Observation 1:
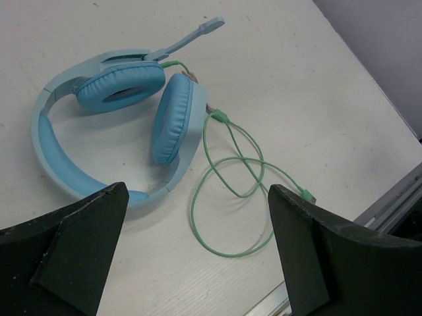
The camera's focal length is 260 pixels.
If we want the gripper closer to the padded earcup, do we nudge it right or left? left
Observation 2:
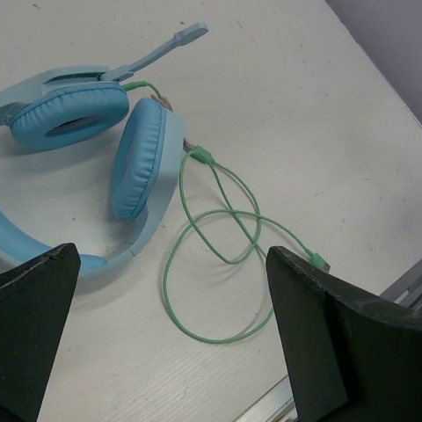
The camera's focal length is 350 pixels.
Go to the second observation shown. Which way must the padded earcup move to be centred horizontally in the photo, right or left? right
